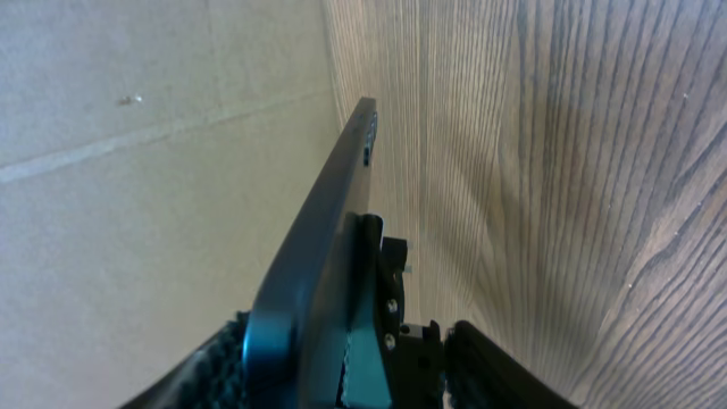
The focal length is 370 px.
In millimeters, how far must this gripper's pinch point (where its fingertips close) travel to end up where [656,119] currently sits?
221

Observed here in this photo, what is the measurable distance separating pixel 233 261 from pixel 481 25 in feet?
1.341

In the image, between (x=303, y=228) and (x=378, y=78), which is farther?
(x=378, y=78)

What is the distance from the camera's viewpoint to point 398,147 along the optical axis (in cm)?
42.3

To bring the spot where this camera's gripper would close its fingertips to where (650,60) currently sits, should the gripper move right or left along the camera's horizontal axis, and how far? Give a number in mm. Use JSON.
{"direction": "right", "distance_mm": 159}

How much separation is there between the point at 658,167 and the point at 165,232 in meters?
0.459

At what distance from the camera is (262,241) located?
51.9 centimetres

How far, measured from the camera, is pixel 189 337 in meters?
0.508

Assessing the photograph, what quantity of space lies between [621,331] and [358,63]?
0.356 meters

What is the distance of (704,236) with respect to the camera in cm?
21.4

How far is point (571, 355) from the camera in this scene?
33.7 centimetres

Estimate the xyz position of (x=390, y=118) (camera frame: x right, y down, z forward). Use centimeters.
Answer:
(3.4, -9.5, 41.3)

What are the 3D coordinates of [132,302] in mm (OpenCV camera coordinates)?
(-272, 119, 437)

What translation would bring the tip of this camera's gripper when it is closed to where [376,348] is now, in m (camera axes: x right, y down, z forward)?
(0.007, 0.025, 0.057)

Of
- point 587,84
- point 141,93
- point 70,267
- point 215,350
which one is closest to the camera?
point 215,350

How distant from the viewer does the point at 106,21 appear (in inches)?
12.49

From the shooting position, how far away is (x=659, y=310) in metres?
0.254

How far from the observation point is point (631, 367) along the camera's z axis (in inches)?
11.45

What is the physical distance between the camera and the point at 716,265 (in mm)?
215

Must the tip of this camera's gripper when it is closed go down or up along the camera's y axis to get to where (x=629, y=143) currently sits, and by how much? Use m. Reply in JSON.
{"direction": "up", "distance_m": 0.072}

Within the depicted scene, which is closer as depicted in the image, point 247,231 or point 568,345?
point 568,345

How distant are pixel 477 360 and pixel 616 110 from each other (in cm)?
21.9

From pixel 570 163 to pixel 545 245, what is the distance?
8.1 centimetres

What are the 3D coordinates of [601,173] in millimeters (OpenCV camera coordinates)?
(163, -20, 247)

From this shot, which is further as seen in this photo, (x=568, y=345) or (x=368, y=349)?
(x=568, y=345)

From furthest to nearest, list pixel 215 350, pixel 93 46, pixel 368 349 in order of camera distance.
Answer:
pixel 93 46, pixel 368 349, pixel 215 350

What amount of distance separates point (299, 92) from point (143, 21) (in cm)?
17.6
